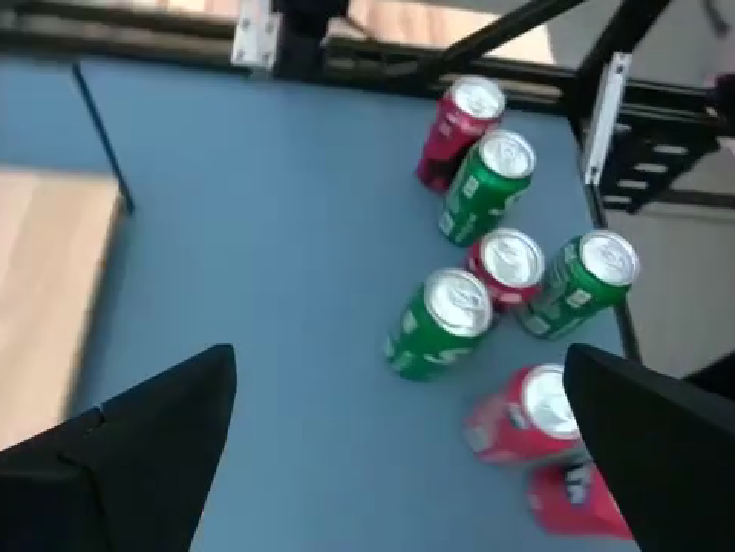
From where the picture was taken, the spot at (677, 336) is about 59in away.
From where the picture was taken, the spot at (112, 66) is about 23in away.
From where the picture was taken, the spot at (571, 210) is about 24in away.
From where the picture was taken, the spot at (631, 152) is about 28in away.
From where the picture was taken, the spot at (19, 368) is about 15in away.
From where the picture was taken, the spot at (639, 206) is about 32in away.
